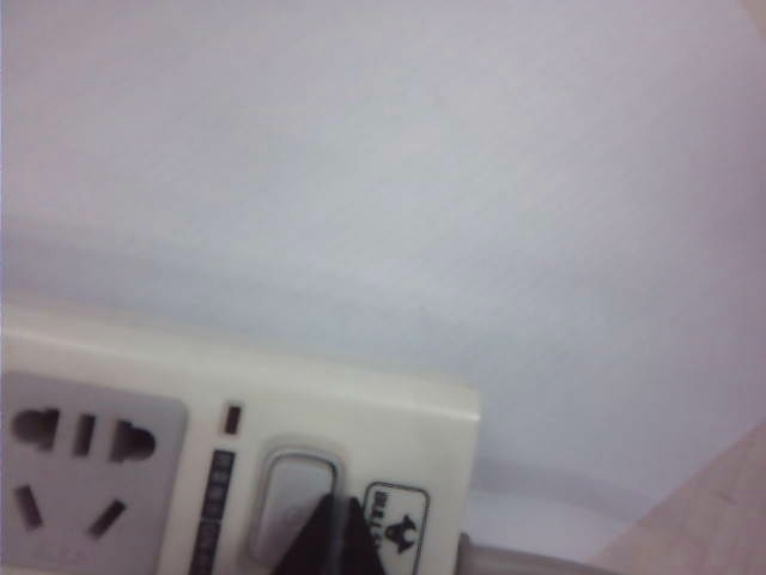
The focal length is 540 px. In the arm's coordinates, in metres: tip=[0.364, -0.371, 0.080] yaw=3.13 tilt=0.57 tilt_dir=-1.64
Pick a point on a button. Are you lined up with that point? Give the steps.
Button: at (302, 478)
Going straight down, the gripper lands at: (342, 491)
Offset right in the image: about -0.007 m
Offset up in the image: about 0.002 m
Image right, in the arm's axes = (cos(yaw), sin(yaw)) = (cos(3.13), sin(3.13)) = (-1.000, 0.012)
Image up, in the arm's axes = (-sin(yaw), cos(yaw)) = (-0.012, -1.000)
Move = offset right * image right + offset up * image up = -0.007 * (-1.000, 0.012) + 0.002 * (-0.012, -1.000) = (0.007, -0.002) m
Target = tip + move = (0.364, -0.371) + (0.007, -0.002) = (0.371, -0.373) m
Length of the move = sqrt(0.007^2 + (-0.002)^2) = 0.007 m
Lined up (within 0.02 m)? 0.007 < 0.02, so yes
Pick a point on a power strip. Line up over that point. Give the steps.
Power strip: at (165, 452)
Going straight down, the gripper lands at: (342, 491)
Offset right in the image: about -0.032 m
Offset up in the image: about 0.008 m
Image right, in the arm's axes = (cos(yaw), sin(yaw)) = (cos(3.13), sin(3.13)) = (-1.000, 0.012)
Image up, in the arm's axes = (-sin(yaw), cos(yaw)) = (-0.012, -1.000)
Move = offset right * image right + offset up * image up = -0.032 * (-1.000, 0.012) + 0.008 * (-0.012, -1.000) = (0.032, -0.008) m
Target = tip + move = (0.364, -0.371) + (0.032, -0.008) = (0.396, -0.379) m
Length of the move = sqrt(0.032^2 + (-0.008)^2) = 0.033 m
Lined up to begin with (within 0.02 m)? 0.033 >= 0.02, so no
